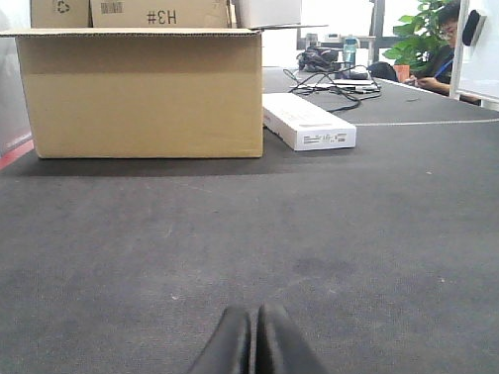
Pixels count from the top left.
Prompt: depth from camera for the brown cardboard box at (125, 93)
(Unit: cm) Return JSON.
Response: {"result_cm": 92.1}

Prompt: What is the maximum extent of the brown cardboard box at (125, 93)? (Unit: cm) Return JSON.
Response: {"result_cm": 43.5}

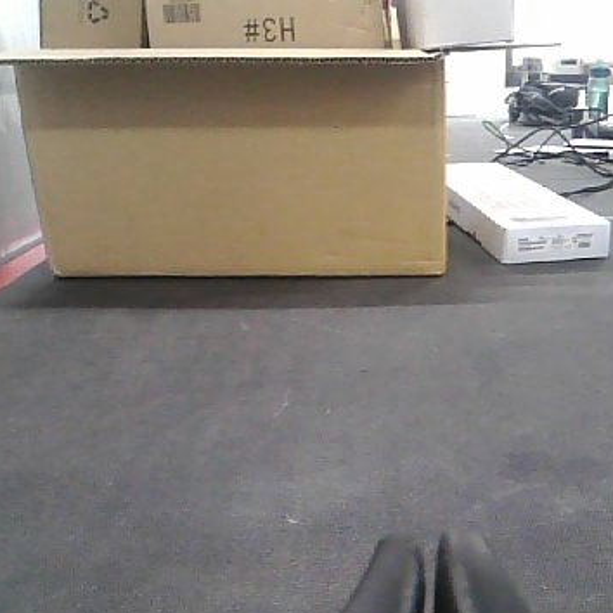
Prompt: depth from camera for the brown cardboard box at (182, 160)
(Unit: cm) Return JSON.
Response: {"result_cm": 92.0}

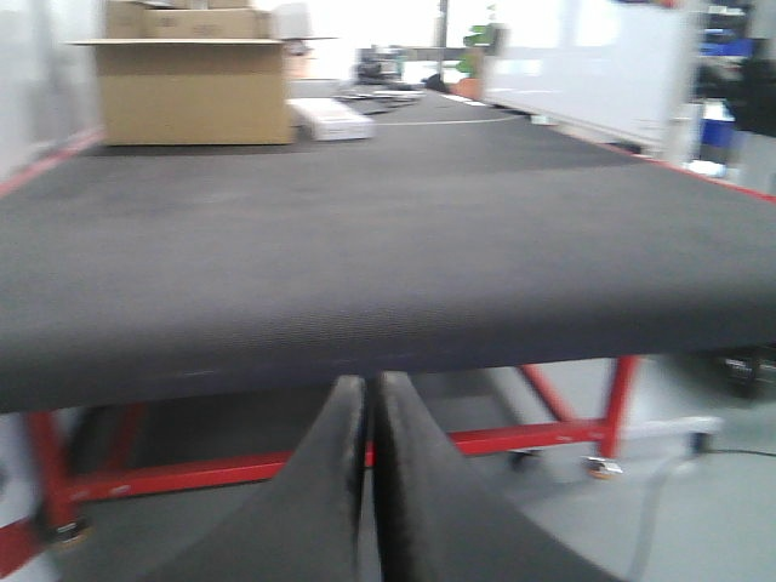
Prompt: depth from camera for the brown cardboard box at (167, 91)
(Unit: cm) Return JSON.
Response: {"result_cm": 142.7}

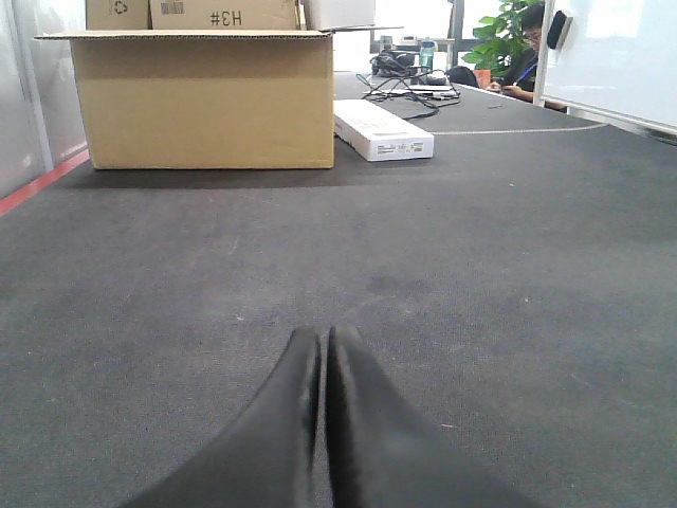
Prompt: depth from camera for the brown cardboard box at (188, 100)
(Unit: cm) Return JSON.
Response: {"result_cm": 92.2}

